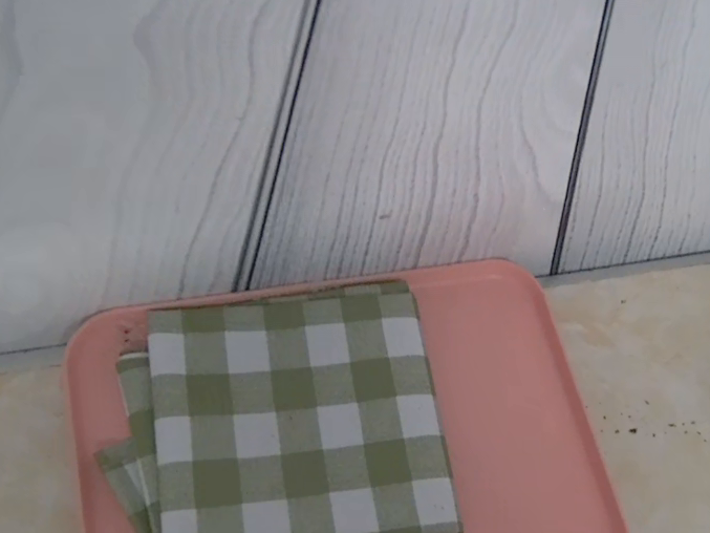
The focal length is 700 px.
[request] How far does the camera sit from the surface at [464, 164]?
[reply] 0.402 m
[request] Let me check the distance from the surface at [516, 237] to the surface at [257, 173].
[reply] 0.186 m
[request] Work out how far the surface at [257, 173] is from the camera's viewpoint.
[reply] 0.368 m
